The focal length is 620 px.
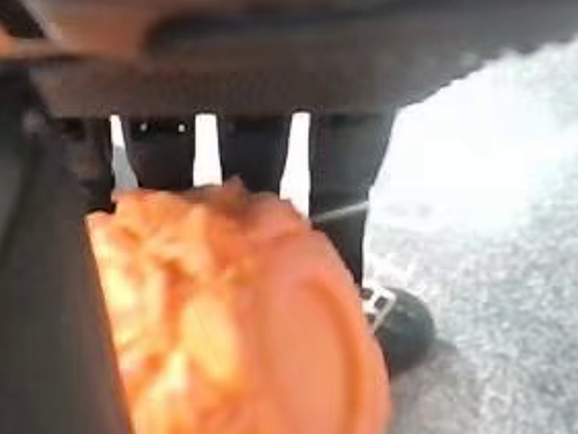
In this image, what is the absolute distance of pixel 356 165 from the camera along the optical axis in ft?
0.39

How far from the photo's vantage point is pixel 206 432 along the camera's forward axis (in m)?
0.09

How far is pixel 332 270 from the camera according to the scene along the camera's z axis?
4.55 inches

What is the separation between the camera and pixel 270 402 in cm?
9.2

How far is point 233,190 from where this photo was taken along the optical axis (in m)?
0.11

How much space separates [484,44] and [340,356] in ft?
0.21

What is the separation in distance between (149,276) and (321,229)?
43mm

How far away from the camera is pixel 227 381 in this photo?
0.09 m

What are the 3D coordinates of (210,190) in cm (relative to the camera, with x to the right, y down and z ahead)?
(-1.4, -0.5, 11.3)

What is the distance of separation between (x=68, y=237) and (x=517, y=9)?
4.2 centimetres

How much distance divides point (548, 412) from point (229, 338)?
20.55 inches

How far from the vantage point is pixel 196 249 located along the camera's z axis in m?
0.10

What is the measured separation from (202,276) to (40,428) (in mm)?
53

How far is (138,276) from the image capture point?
0.326 feet

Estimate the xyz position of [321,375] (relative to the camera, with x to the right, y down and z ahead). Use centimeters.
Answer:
(0.5, 2.7, 10.4)

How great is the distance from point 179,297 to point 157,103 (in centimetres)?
3.3

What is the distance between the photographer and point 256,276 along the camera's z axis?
101 mm

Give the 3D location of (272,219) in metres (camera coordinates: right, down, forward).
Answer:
(-0.003, 0.000, 0.111)
